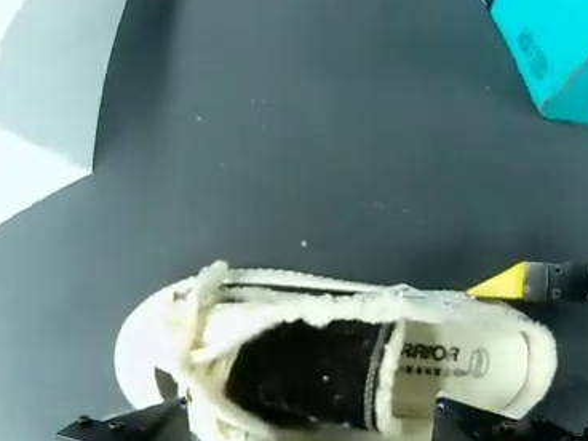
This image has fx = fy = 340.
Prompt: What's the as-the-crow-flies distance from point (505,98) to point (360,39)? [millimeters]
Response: That's roughly 126 millimeters.

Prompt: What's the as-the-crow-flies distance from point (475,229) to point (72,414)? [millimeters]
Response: That's roughly 365 millimeters.

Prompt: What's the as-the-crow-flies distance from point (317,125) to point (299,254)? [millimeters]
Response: That's roughly 95 millimeters.

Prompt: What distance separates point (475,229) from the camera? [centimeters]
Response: 20.1 centimeters, roughly.

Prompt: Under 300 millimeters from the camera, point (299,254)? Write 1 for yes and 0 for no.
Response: 1

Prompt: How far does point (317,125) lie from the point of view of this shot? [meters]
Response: Approximately 0.238 meters.

